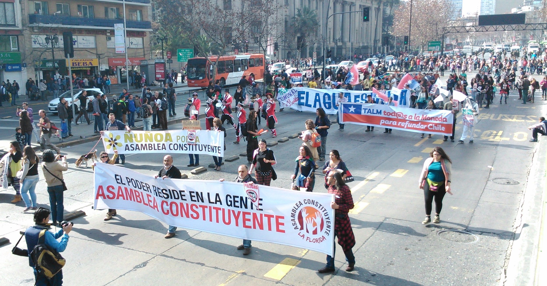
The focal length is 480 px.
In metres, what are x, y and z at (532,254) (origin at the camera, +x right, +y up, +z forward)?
(3.87, -1.66, 7.21)

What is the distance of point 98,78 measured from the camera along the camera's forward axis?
42500mm

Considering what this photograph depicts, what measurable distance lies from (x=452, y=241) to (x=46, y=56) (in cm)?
4352

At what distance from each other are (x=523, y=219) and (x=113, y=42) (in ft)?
157

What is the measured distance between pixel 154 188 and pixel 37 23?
3924 cm

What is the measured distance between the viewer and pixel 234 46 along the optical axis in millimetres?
68250

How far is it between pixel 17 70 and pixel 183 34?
30394 millimetres

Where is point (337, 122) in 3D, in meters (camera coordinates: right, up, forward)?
(2.89, 0.94, 21.81)

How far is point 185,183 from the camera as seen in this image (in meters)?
8.14

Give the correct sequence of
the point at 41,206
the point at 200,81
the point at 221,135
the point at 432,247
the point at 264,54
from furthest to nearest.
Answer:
the point at 264,54
the point at 200,81
the point at 221,135
the point at 41,206
the point at 432,247

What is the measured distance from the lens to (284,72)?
38469 millimetres

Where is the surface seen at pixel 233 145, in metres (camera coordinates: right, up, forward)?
(-1.46, -0.09, 17.47)

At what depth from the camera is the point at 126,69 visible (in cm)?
4459

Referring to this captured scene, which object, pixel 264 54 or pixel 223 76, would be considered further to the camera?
pixel 264 54

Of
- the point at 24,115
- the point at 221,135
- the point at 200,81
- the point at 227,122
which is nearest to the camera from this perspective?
the point at 221,135

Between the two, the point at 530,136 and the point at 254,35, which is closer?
the point at 530,136

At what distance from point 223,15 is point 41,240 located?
45.5 m

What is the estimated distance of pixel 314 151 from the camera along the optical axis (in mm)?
11828

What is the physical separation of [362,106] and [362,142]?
2.35m

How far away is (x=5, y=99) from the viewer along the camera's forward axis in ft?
114

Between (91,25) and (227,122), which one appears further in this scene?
(91,25)

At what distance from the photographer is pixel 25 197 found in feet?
33.1

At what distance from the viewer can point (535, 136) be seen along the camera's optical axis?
17.6 metres
